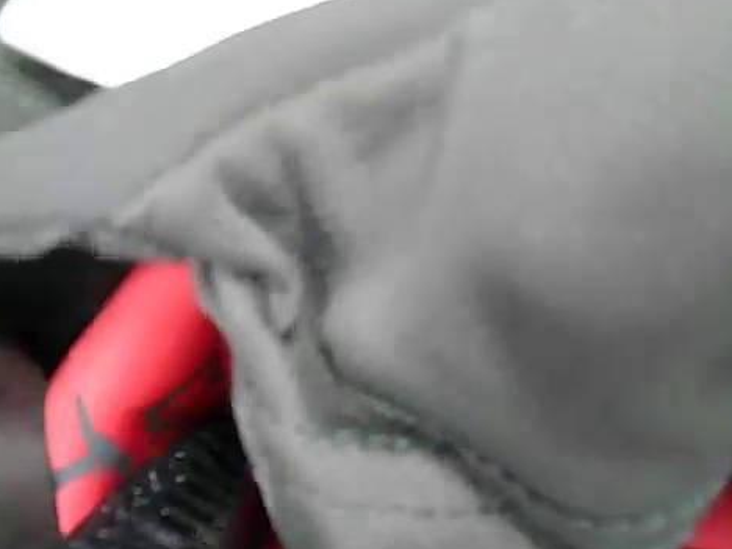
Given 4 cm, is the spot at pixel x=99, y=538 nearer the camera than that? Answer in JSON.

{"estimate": false}

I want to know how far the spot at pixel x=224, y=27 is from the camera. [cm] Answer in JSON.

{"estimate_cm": 15.4}

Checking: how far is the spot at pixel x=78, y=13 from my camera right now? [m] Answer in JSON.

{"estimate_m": 0.152}

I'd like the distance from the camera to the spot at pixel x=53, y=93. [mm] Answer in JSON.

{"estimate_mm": 151}

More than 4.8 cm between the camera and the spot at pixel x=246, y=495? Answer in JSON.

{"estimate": true}

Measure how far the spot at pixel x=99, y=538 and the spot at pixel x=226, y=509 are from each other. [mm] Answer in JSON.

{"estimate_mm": 16}

